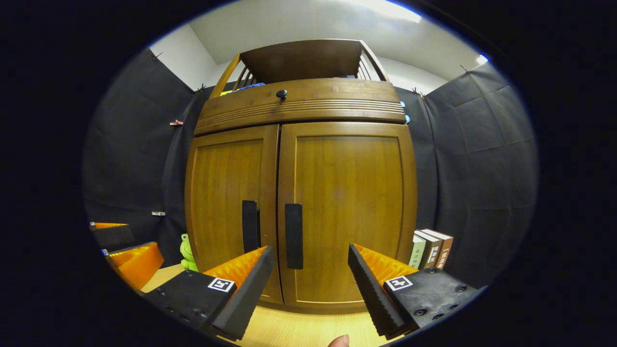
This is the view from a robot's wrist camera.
Looking at pixel (374, 246) and pixel (251, 282), the one further back is pixel (374, 246).
The distance from the camera to pixel (433, 111) is 85.9 centimeters.
The distance of pixel (374, 246) from pixel (311, 184) is about 18.6 centimeters.
Pixel (311, 184) is at a depth of 28.7 centimeters.
Pixel (261, 161) and pixel (359, 108) are 24.7 centimeters apart.
Taking depth into account, pixel (251, 282) and pixel (357, 250) are 10.0 centimeters apart.
Pixel (261, 161) lies at roughly 30.4 centimeters from the camera.
